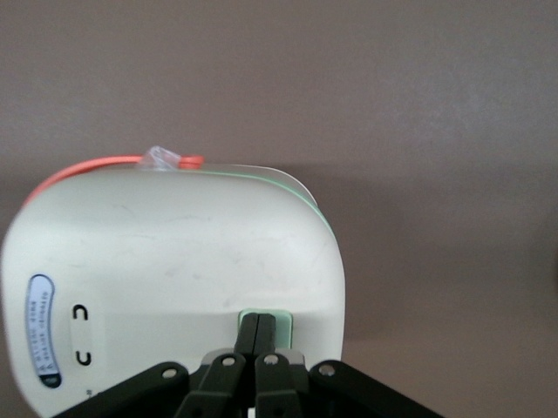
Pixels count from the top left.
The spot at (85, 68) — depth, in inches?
12.7 in
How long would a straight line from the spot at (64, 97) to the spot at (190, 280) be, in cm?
28.2 cm
